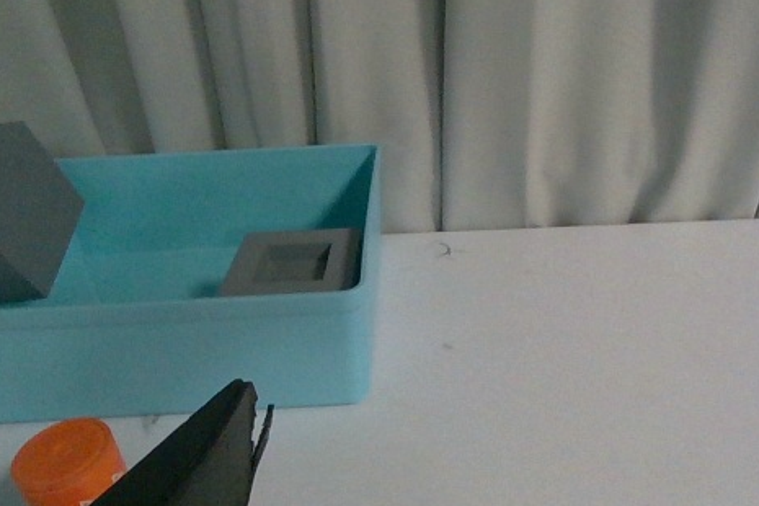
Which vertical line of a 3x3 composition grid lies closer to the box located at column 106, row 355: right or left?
left
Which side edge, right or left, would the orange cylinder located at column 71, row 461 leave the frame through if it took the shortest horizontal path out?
left
